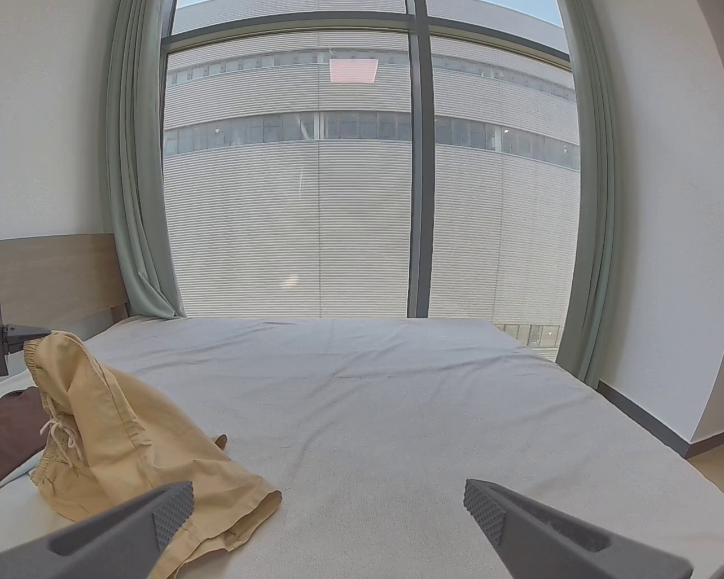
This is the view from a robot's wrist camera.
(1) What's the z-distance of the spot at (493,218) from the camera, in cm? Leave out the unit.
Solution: 148.2
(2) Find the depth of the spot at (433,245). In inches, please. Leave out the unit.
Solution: 58.3
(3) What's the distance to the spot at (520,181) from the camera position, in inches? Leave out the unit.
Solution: 57.6
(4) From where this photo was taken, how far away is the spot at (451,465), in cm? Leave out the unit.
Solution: 43.7
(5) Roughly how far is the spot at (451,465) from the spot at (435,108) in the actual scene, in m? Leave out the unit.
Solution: 1.557
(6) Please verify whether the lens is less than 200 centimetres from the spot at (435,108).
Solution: Yes
